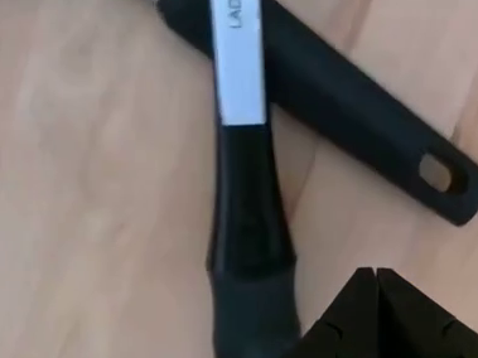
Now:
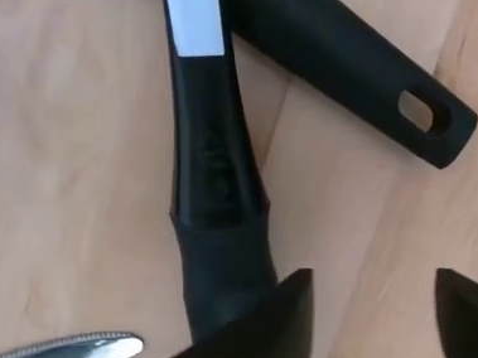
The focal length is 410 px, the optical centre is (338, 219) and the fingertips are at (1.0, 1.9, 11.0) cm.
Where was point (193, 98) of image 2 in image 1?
[234, 162]
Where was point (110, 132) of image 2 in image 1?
[154, 187]
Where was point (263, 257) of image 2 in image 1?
[289, 307]
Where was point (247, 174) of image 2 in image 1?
[278, 230]
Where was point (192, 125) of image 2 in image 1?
[231, 186]
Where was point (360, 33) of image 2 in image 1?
[384, 101]
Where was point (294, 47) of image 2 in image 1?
[325, 114]
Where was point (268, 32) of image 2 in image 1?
[299, 99]
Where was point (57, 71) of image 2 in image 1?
[112, 132]
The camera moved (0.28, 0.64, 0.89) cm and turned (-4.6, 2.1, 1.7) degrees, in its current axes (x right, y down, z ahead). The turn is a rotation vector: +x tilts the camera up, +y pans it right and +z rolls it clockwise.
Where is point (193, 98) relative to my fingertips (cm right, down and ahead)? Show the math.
Same point in image 1: (234, 162)
Lens distortion: small
Corrected for the turn = (234, 162) rotated by (4.6, -2.1, -1.7) degrees = (214, 131)
Parallax in y = 131 - 98 = 33 px
Pixels from centre = 131 - 219 = -88 px
Depth = (focal length * move down - pixels from centre * move ahead) / parallax = (410 * 0.64 - (-88) * 0.89) / 33 = (262.4 - (-78.32)) / 33 = 340.72 / 33 = 10.3 cm
Right of the camera = (x - centre x) * depth / focal length = (193 - 338) * 10.3 / 410 = -3.6 cm
Down from the camera = (y - centre y) * depth / focal length = (98 - 219) * 10.3 / 410 = -3.0 cm
From the fingertips = (right, down, depth) - fingertips = (-3.6, -3.0, 10.3) - (1.0, 1.9, 11.0) = (-4.6, -4.9, -0.7) cm
Between the fingers? no
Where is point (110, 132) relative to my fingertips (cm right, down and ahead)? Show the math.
Same point in image 1: (154, 187)
Lens distortion: small
Corrected for the turn = (154, 187) rotated by (4.6, -2.1, -1.7) degrees = (132, 159)
Parallax in y = 159 - 132 = 27 px
Pixels from centre = 159 - 219 = -60 px
Depth = (focal length * move down - pixels from centre * move ahead) / parallax = (410 * 0.64 - (-60) * 0.89) / 27 = (262.4 - (-53.4)) / 27 = 315.8 / 27 = 11.7 cm
Right of the camera = (x - centre x) * depth / focal length = (110 - 338) * 11.7 / 410 = -6.5 cm
Down from the camera = (y - centre y) * depth / focal length = (132 - 219) * 11.7 / 410 = -2.5 cm
From the fingertips = (right, down, depth) - fingertips = (-6.5, -2.5, 11.7) - (1.0, 1.9, 11.0) = (-7.5, -4.4, 0.7) cm
Between the fingers? no
